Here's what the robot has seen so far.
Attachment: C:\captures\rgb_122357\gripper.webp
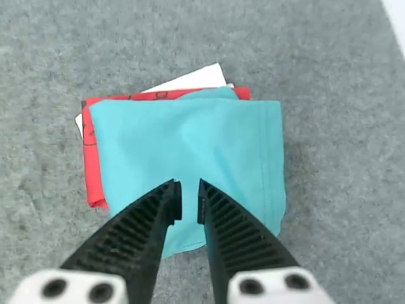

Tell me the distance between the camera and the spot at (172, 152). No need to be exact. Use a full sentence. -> From where the picture was taken, the spot at (172, 152) is about 10 inches away.
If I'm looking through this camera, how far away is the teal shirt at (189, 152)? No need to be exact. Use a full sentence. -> The range from the camera to the teal shirt at (189, 152) is 10 inches.
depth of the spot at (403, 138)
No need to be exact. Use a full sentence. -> Measured from the camera, the spot at (403, 138) is 13 inches away.
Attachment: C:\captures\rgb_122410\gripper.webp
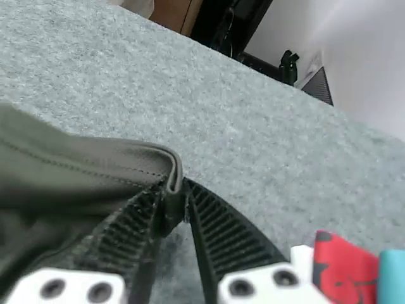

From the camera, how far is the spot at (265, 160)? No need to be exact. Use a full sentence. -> The spot at (265, 160) is at a depth of 10 inches.
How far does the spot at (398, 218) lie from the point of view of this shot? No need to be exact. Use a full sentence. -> The camera depth at the spot at (398, 218) is 10 inches.
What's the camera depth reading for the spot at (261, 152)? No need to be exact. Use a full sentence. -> Seen from the camera, the spot at (261, 152) lies at a depth of 10 inches.
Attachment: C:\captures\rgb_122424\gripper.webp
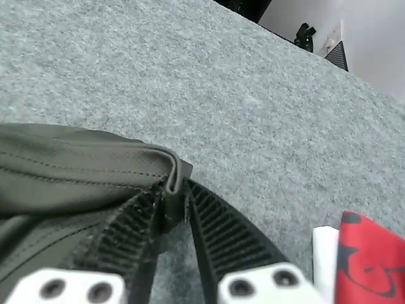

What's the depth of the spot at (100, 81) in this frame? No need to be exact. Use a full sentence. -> In camera coordinates, the spot at (100, 81) has a depth of 8 inches.
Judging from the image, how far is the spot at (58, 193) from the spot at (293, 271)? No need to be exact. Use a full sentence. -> The Euclidean distance from the spot at (58, 193) to the spot at (293, 271) measures 5 inches.
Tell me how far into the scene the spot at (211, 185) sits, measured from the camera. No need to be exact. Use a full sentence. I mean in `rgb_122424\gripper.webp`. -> Relative to the camera, the spot at (211, 185) sits at a depth of 7 inches.
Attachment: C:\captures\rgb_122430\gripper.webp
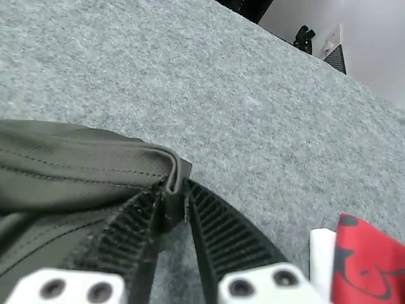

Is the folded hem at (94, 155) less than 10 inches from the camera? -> yes
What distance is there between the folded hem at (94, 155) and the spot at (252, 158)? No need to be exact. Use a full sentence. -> The folded hem at (94, 155) and the spot at (252, 158) sit about 4 inches from each other.
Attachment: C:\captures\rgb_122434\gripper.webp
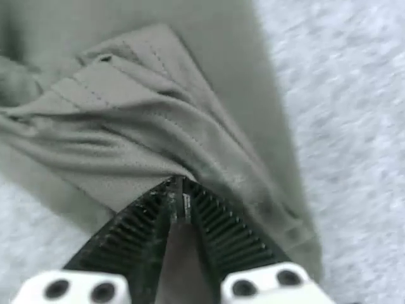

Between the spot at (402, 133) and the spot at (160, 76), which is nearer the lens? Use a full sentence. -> Of the spot at (160, 76) and the spot at (402, 133), the shallower in depth is the spot at (160, 76).
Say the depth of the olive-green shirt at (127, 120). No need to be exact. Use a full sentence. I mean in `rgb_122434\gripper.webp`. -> The olive-green shirt at (127, 120) appears at a camera distance of 5 inches.
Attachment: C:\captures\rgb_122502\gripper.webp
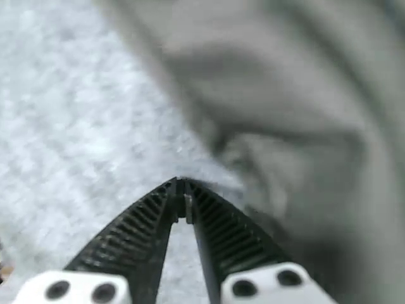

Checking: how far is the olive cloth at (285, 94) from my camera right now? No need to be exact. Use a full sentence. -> In camera coordinates, the olive cloth at (285, 94) has a depth of 4 inches.
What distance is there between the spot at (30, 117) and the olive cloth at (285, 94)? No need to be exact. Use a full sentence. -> The actual distance between the spot at (30, 117) and the olive cloth at (285, 94) is close to 4 inches.
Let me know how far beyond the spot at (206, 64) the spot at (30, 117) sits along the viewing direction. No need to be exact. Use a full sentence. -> Measured from the camera, the spot at (30, 117) sits behind the spot at (206, 64) by 1 inch.
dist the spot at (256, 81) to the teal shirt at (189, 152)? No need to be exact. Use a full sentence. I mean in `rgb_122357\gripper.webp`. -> A straight line from the spot at (256, 81) to the teal shirt at (189, 152) would be 6 inches long.
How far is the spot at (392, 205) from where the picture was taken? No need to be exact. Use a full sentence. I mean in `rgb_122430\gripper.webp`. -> The camera sees the spot at (392, 205) at a depth of 9 inches.
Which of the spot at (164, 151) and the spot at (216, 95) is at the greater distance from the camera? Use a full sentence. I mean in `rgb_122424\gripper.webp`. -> Measured from the camera, the farther of the spot at (164, 151) and the spot at (216, 95) is the spot at (216, 95).
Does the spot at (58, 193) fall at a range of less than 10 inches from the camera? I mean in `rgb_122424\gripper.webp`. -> yes
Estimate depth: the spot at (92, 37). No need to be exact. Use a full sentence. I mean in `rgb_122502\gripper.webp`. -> The spot at (92, 37) sits 4 inches from the camera.
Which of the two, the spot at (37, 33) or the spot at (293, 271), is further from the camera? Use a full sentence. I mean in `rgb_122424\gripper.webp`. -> Of the two, the spot at (37, 33) and the spot at (293, 271), the farther is the spot at (37, 33).
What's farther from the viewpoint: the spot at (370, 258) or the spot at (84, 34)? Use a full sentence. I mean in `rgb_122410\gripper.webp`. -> Comparing the spot at (84, 34) and the spot at (370, 258), the more distant object is the spot at (84, 34).
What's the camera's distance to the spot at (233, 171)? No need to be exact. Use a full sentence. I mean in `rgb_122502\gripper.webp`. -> The spot at (233, 171) has a depth from the camera of 5 inches.
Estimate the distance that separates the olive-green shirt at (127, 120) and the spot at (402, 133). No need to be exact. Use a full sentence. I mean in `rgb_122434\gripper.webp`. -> Between the olive-green shirt at (127, 120) and the spot at (402, 133), the distance is 5 inches.
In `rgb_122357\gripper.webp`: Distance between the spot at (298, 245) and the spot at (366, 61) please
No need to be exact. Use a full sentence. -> From the spot at (298, 245) to the spot at (366, 61) it is 9 inches.
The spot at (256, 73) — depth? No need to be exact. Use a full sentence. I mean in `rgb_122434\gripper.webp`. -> The range from the camera to the spot at (256, 73) is 5 inches.
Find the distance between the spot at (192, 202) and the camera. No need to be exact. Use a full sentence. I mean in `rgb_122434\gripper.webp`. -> Seen from the camera, the spot at (192, 202) lies at a depth of 5 inches.
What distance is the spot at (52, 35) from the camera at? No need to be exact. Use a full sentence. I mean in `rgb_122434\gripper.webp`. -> The camera depth at the spot at (52, 35) is 4 inches.
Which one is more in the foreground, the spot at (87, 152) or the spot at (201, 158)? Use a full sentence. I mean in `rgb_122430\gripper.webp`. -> In the depth comparison of the spot at (87, 152) and the spot at (201, 158), the closer one is the spot at (87, 152).
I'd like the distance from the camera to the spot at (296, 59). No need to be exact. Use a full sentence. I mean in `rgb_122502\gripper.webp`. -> In camera coordinates, the spot at (296, 59) has a depth of 4 inches.
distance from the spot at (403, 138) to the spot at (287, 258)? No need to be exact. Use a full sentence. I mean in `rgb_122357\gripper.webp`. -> In the real scene, the spot at (403, 138) and the spot at (287, 258) are separated by 13 inches, point to point.
